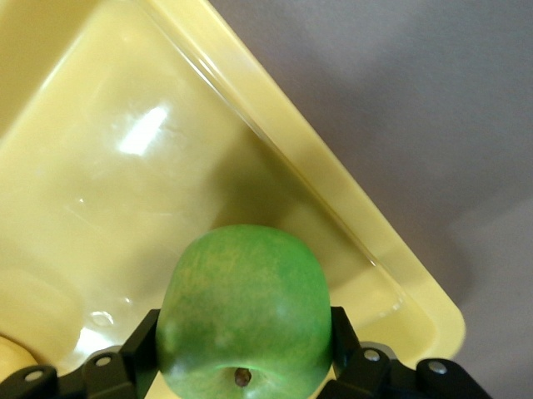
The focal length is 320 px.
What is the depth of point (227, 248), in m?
0.131
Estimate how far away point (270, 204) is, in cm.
16.3
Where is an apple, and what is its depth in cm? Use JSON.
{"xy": [243, 330], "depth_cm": 11.1}
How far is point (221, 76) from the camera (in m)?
0.106
